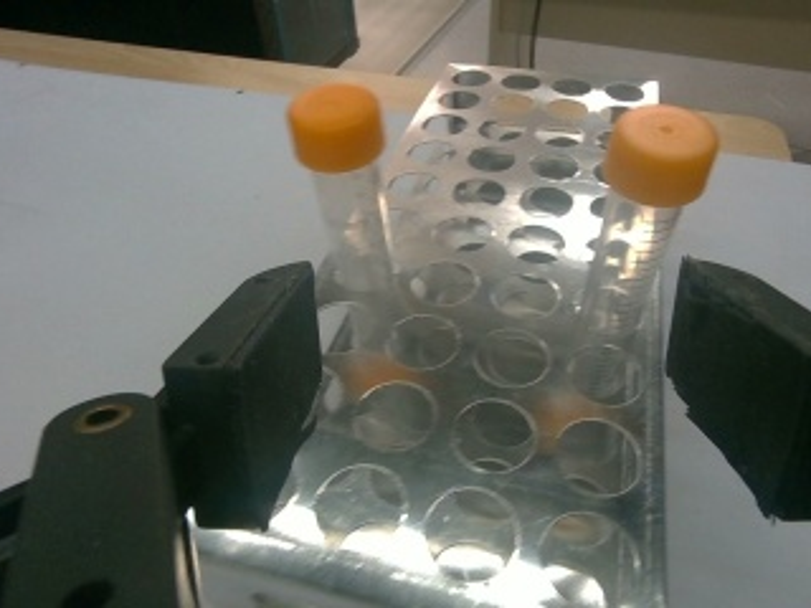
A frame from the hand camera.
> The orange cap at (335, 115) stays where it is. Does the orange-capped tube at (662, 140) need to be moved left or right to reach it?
left
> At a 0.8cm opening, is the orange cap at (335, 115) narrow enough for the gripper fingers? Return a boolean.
false
